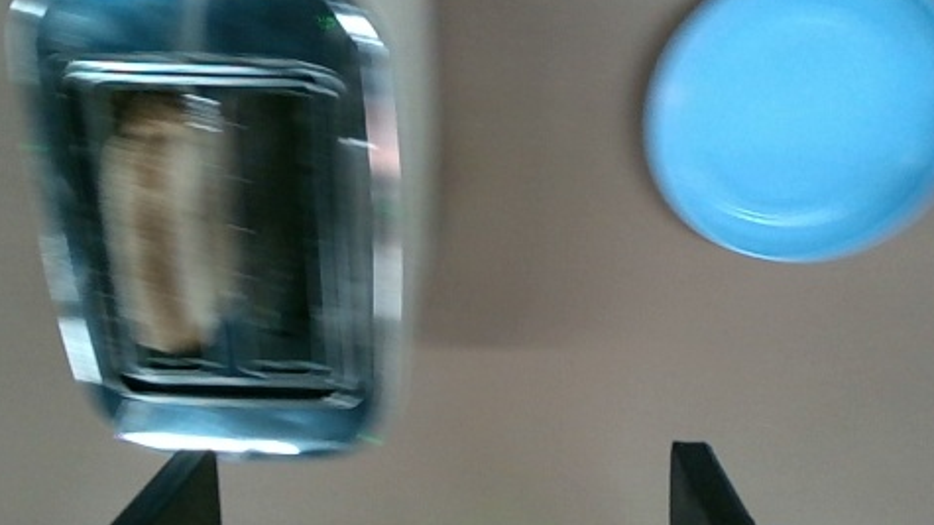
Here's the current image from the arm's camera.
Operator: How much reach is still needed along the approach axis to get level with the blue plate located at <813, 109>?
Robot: The blue plate located at <813, 109> is 33 cm ahead.
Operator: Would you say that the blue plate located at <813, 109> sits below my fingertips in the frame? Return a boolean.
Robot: False.
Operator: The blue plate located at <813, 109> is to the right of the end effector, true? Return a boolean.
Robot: true
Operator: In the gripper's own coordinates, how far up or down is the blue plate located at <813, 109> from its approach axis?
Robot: The up/down move of the end effector in its own frame that lines it up with the blue plate located at <813, 109> is 7 cm up.
